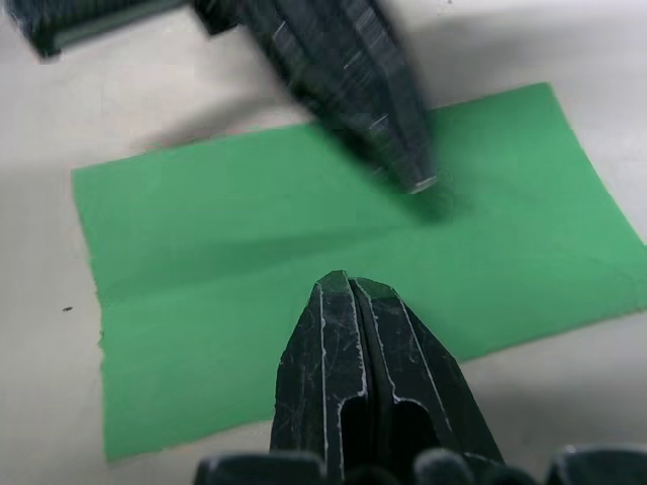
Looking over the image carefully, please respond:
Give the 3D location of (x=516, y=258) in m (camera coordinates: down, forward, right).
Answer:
(0.005, 0.105, 0.051)

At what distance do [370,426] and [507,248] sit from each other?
0.068 metres

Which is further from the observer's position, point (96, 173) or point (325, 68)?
point (96, 173)

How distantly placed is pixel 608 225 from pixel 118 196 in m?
0.140

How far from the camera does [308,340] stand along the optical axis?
0.229 ft

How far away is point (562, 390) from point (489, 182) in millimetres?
57

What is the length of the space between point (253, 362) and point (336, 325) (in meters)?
0.034

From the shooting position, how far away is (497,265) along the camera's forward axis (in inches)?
4.09

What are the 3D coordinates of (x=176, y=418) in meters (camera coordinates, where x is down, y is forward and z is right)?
(0.041, 0.090, -0.034)

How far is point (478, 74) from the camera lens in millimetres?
131

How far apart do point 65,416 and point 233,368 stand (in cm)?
3.9

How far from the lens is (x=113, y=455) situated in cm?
8.7

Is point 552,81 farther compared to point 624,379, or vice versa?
point 552,81

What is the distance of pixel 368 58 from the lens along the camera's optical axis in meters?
0.092

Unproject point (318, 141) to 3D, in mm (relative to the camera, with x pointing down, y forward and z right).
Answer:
(-30, 122, -1)

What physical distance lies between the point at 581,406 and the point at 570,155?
0.072m

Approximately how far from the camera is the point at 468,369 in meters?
0.093

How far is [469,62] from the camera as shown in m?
0.133

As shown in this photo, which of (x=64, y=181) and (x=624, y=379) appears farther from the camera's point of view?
(x=64, y=181)

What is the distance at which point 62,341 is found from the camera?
0.097 m

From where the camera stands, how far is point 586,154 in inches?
4.68
